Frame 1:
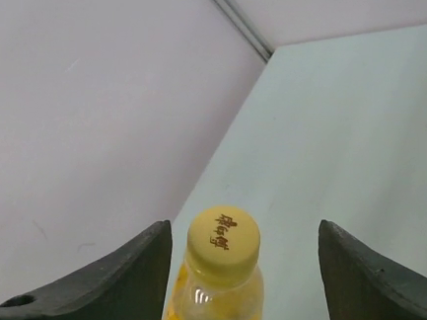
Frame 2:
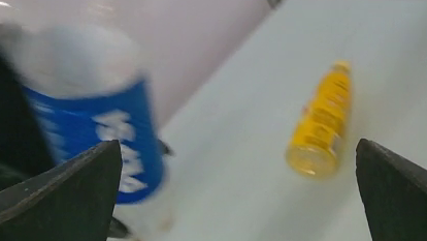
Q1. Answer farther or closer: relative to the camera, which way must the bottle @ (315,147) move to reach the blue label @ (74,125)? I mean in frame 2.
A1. closer

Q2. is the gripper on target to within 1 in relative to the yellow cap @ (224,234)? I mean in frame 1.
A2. yep

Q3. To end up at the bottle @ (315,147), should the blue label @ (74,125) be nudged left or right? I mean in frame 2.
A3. right

